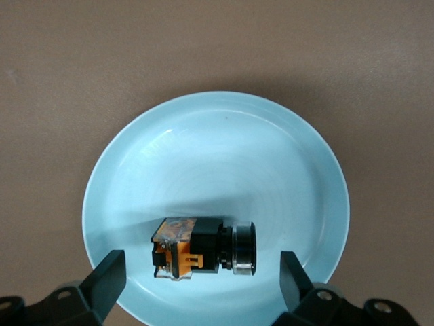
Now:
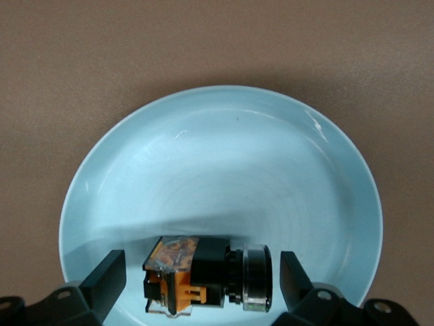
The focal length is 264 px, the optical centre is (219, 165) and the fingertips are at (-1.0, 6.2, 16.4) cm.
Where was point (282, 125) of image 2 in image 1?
[265, 124]
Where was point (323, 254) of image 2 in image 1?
[302, 232]
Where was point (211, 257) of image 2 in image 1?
[207, 232]
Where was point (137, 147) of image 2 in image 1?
[143, 144]
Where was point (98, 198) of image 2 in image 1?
[112, 187]
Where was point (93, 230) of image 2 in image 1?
[109, 213]
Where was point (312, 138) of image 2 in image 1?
[290, 134]
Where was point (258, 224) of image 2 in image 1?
[246, 206]
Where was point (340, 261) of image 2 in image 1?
[316, 239]
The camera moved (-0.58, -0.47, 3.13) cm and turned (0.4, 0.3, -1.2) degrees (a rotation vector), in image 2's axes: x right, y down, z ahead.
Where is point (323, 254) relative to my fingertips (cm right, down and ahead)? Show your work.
Match in image 1: (302, 232)
Lens distortion: small
Corrected for the turn = (302, 232) rotated by (-0.4, -0.3, 1.2) degrees = (299, 236)
Parallax in x = 299 - 323 = -24 px
Pixels from centre = 299 - 219 = 80 px
Depth = (focal length · move right - pixels from centre · move ahead) / parallax = (264 · (-0.58) - 80 · 3.13) / (-24) = (-153.12 - 250.4) / (-24) = -403.52 / (-24) = 16.8 cm
Right of the camera = (x - centre x) · depth / focal length = (323 - 219) · 16.8 / 264 = 6.6 cm
Down from the camera = (y - centre y) · depth / focal length = (254 - 165) · 16.8 / 264 = 5.7 cm
Offset = (right, down, depth) - fingertips = (6.6, 5.7, 16.8) - (-1.0, 6.2, 16.4) = (7.6, -0.5, 0.4) cm
Between the fingers? no
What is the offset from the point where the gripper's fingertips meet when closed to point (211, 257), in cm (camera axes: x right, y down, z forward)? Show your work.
Match in image 1: (207, 232)
Lens distortion: small
Corrected for the turn = (207, 232) rotated by (-0.4, -0.3, 1.2) degrees = (204, 234)
Parallax in y = 234 - 257 = -23 px
Pixels from centre = 234 - 165 = 69 px
Depth = (focal length · move down - pixels from centre · move ahead) / parallax = (264 · (-0.47) - 69 · 3.13) / (-23) = (-124.08 - 215.97) / (-23) = -340.05 / (-23) = 14.8 cm
Right of the camera = (x - centre x) · depth / focal length = (211 - 219) · 14.8 / 264 = -0.4 cm
Down from the camera = (y - centre y) · depth / focal length = (257 - 165) · 14.8 / 264 = 5.2 cm
Offset = (right, down, depth) - fingertips = (-0.4, 5.2, 14.8) - (-1.0, 6.2, 16.4) = (0.6, -1.0, -1.6) cm
Between the fingers? maybe
